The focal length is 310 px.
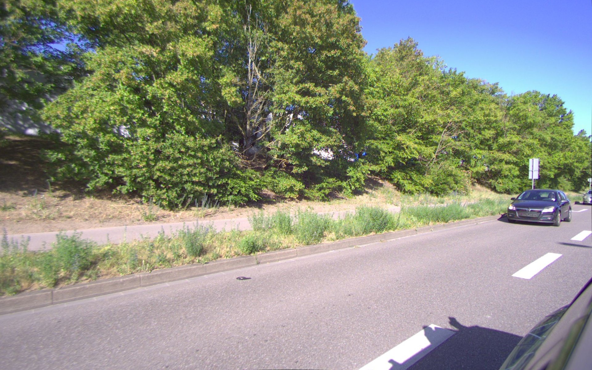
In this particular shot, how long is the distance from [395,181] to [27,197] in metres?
19.0

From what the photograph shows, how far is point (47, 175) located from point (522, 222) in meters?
17.5

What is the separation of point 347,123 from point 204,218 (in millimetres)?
8796

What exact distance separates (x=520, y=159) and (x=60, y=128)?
3746cm

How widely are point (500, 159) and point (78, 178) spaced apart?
34863 millimetres

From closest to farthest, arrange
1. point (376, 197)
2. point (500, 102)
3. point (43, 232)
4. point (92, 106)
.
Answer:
point (43, 232), point (92, 106), point (376, 197), point (500, 102)

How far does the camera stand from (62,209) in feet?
26.6

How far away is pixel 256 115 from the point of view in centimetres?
1245

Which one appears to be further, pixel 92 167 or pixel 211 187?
pixel 211 187

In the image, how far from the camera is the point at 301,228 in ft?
24.8

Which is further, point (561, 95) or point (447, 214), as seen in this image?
point (561, 95)

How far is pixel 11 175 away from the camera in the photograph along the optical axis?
8.84 meters

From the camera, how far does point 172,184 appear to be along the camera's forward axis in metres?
9.74

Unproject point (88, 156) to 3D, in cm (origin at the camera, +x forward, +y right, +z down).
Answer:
(832, -553, -65)

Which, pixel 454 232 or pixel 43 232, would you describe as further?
pixel 454 232

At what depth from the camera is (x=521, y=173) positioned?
1340 inches

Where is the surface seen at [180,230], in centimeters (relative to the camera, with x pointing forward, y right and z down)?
(669, -244, 103)

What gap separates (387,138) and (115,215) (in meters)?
19.3

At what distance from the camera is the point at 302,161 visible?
13105 millimetres

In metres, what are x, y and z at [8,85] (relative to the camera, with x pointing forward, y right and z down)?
(8.30, -7.68, -2.49)

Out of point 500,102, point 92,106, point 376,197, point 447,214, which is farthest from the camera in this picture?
point 500,102

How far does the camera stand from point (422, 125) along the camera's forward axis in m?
22.5

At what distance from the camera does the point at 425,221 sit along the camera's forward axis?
1043 centimetres
